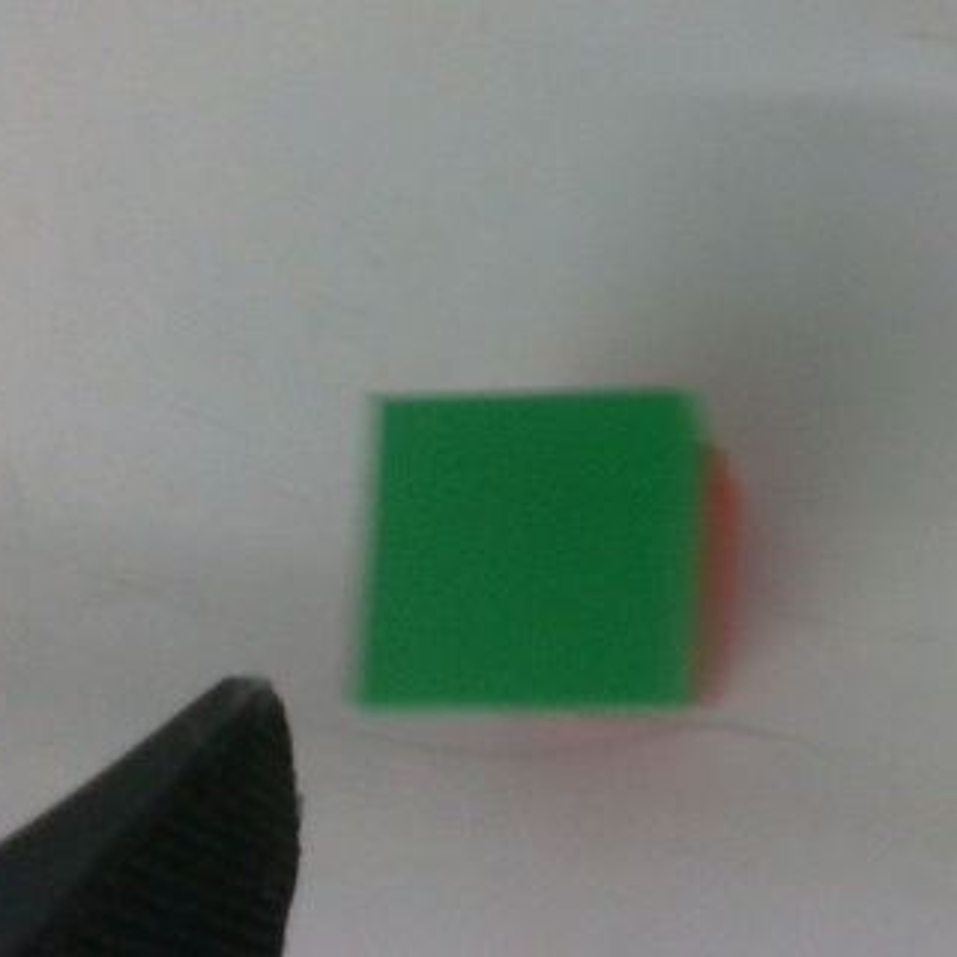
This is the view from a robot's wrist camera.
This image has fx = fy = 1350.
1. Give the lateral move that would center the gripper on the green cube. (Unit: centimetres) Roughly is fine. Answer in a sentence.
The TCP must translate sideways to align with the green cube, by 2 centimetres to the left.
2. By how much should the gripper move forward to bring its tips level with the green cube? (Unit: centimetres) Roughly is fine. Answer in a sentence.
Only counting the approach direction, the green cube is forward of the fingertip plane by 8 centimetres.
